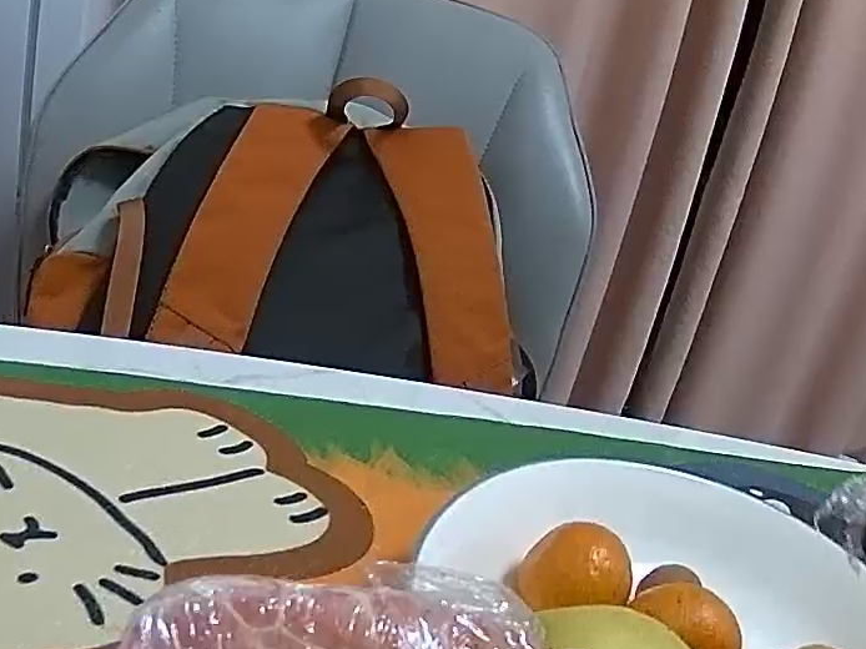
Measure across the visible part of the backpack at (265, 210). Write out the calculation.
Physical span ≈ 34.6 cm
Edges: (62, 181), (498, 245)
Apparent span = √((498 − 62)² + (245 − 181)²) = 441 px
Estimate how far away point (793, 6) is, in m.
1.304
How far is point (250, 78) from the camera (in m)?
0.759
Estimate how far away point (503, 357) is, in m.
0.677
